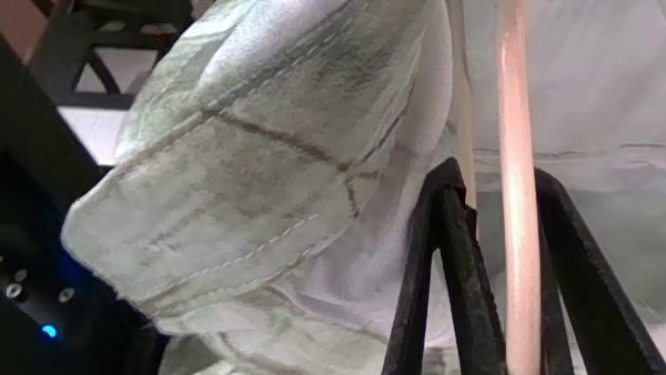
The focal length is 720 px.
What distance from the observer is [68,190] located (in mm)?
422

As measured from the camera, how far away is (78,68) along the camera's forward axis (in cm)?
64.1

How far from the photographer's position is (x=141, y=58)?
640 millimetres

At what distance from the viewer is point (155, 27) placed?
656 millimetres
